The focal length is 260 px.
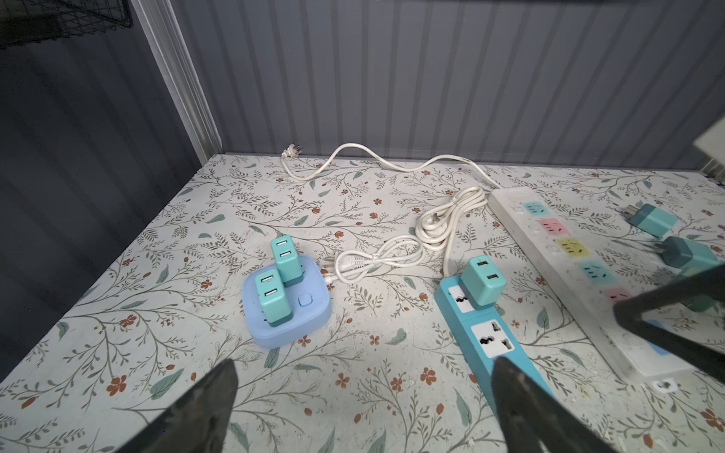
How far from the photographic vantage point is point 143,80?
1.541ft

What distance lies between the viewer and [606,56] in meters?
0.480

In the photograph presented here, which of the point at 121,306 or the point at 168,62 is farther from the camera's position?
the point at 168,62

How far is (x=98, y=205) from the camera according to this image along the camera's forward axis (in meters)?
0.401

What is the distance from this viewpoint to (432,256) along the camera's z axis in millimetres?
399

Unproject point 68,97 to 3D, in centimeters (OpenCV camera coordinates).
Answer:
(-40.9, -16.9, 35.8)

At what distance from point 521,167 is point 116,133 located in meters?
0.783

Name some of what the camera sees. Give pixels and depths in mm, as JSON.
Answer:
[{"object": "plug", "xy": [482, 284], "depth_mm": 277}, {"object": "light-blue cube socket", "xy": [286, 310], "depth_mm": 276}, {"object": "blue strip", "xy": [491, 338], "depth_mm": 279}]

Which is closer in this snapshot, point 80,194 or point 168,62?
point 80,194

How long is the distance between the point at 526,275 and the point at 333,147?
1.577ft

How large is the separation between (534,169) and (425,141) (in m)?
0.250

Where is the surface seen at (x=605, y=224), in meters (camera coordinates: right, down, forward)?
(0.429, -0.003, 0.449)

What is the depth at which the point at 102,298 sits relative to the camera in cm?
34.4

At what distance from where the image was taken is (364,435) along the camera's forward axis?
24.3 cm

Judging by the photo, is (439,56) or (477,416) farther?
(439,56)

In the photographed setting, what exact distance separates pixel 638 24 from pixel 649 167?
1.089 ft

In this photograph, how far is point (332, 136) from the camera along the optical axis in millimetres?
621

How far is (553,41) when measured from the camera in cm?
47.1
